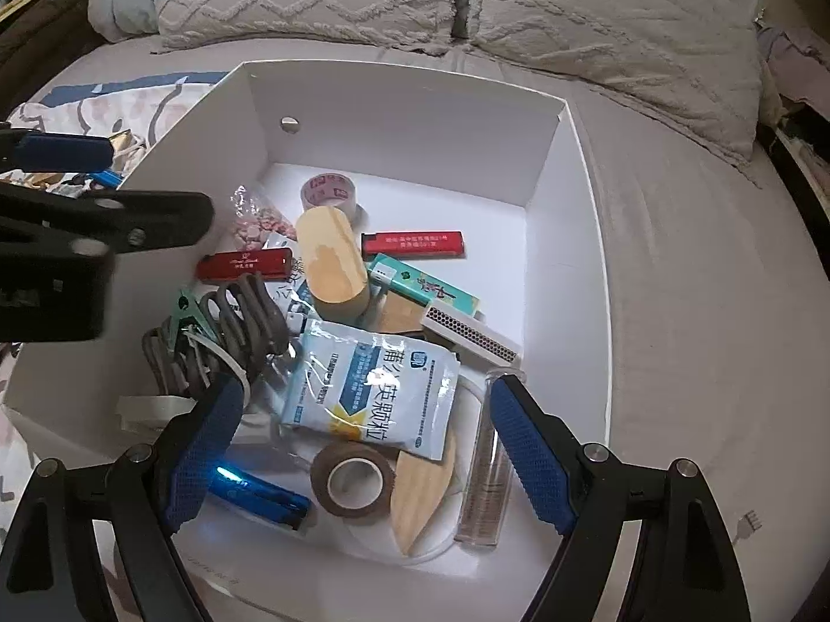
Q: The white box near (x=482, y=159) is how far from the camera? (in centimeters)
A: 27.3 cm from the camera.
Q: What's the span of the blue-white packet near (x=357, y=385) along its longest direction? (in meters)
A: Looks like 0.090 m.
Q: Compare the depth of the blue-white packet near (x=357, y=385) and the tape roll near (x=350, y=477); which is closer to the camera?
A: It looks like the tape roll is nearer.
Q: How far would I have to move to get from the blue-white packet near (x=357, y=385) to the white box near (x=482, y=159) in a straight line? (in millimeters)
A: Roughly 203 mm.
